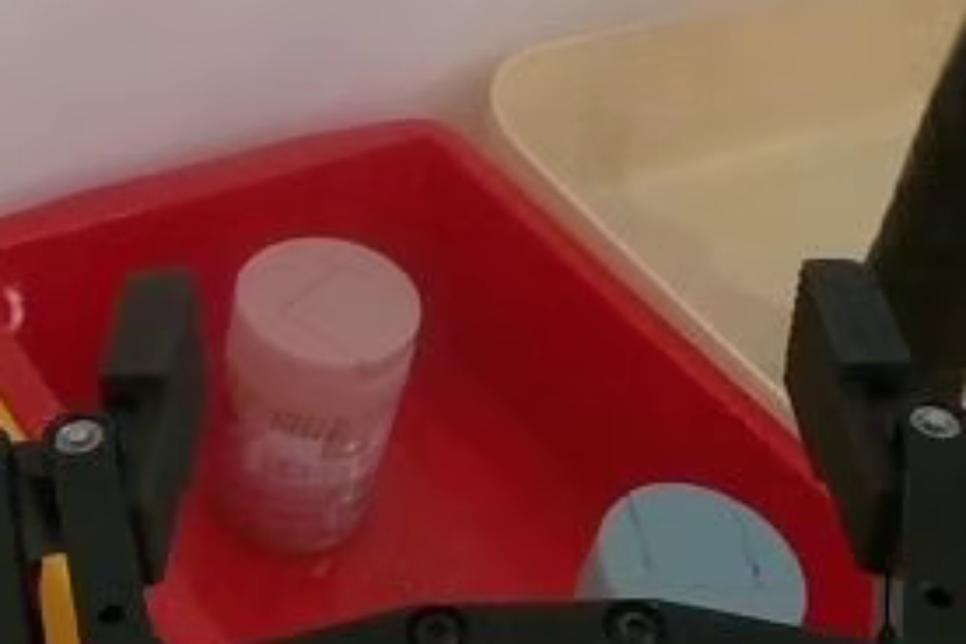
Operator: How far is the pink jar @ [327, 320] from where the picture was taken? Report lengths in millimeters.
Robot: approx. 373 millimeters
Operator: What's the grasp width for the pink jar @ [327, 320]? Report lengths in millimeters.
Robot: approx. 46 millimeters
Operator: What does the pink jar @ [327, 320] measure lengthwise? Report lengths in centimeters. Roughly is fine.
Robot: approx. 9 centimeters
